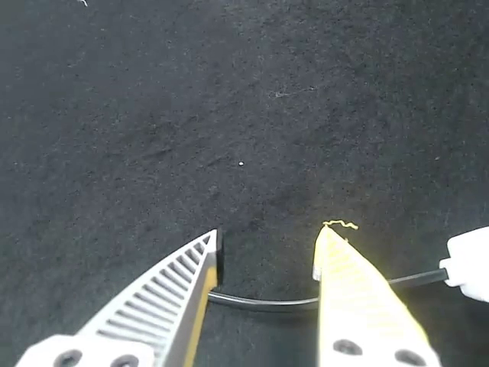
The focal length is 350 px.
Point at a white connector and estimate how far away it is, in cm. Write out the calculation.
Location: (466, 267)
Edges: (464, 233), (464, 293)
Apparent size = 293 - 233 = 60 px
Actual size ≈ 2.6 cm
Depth = focal length · actual size / apparent size = 350 · 2.6 / 60 = 15.2 cm
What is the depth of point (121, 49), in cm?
23.3
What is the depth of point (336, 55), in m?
0.214
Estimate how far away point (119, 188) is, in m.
0.199
